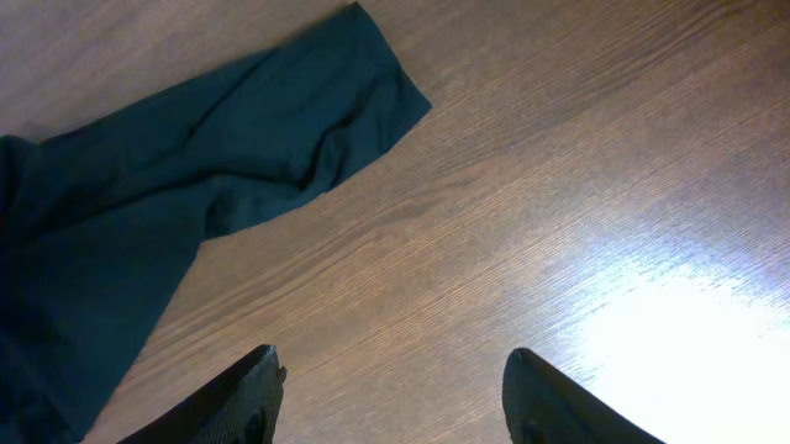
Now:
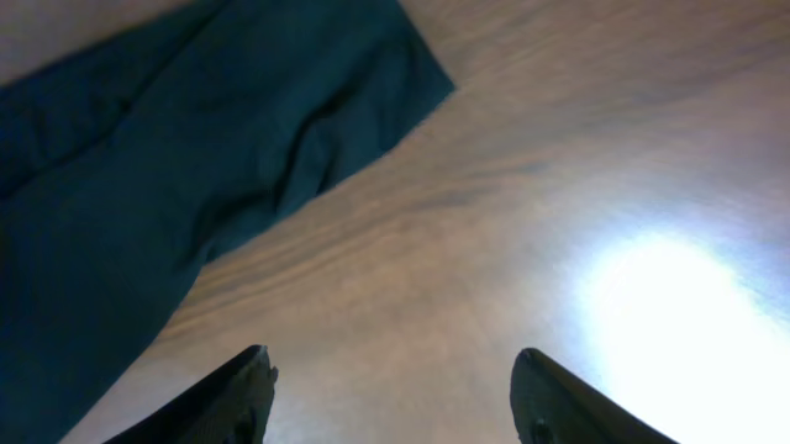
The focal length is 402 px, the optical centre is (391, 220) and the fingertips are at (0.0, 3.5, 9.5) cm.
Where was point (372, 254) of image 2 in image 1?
[354, 261]
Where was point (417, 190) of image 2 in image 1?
[385, 206]
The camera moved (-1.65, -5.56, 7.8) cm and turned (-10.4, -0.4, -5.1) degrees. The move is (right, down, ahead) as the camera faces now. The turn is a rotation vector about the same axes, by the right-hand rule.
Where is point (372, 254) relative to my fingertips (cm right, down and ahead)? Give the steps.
Same point in image 1: (354, 261)
Lens distortion: small
Corrected for the turn = (354, 261) rotated by (10.4, 0.4, 5.1) degrees = (357, 185)
Parallax in y = 185 - 254 = -69 px
Pixels from centre = 185 - 220 = -35 px
Depth = (focal length · move down - pixels from centre · move ahead) / parallax = (402 · (-5.56) - (-35) · 7.8) / (-69) = (-2235.12 - (-273)) / (-69) = -1962.12 / (-69) = 28.4 cm
Right of the camera = (x - centre x) · depth / focal length = (372 - 391) · 28.4 / 402 = -1.3 cm
Down from the camera = (y - centre y) · depth / focal length = (254 - 220) · 28.4 / 402 = 2.4 cm
From the fingertips = (right, down, depth) - fingertips = (-1.3, 2.4, 28.4) - (0.0, 3.5, 9.5) = (-1.3, -1.1, 18.9) cm
Would the fingertips close on that exact spot? no
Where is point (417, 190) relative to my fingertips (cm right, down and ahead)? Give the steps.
Same point in image 1: (385, 206)
Lens distortion: small
Corrected for the turn = (385, 206) rotated by (10.4, 0.4, 5.1) degrees = (392, 131)
Parallax in y = 131 - 190 = -59 px
Pixels from centre = 131 - 220 = -89 px
Depth = (focal length · move down - pixels from centre · move ahead) / parallax = (402 · (-5.56) - (-89) · 7.8) / (-59) = (-2235.12 - (-694.2)) / (-59) = -1540.92 / (-59) = 26.1 cm
Right of the camera = (x - centre x) · depth / focal length = (417 - 391) · 26.1 / 402 = 1.7 cm
Down from the camera = (y - centre y) · depth / focal length = (190 - 220) · 26.1 / 402 = -1.9 cm
From the fingertips = (right, down, depth) - fingertips = (1.7, -1.9, 26.1) - (0.0, 3.5, 9.5) = (1.7, -5.4, 16.6) cm
Would the fingertips close on that exact spot? no
